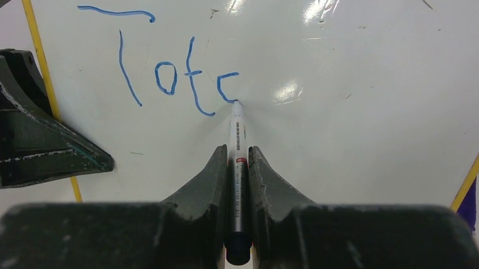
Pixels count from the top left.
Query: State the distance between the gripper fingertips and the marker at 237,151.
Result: Roughly 0.014 m
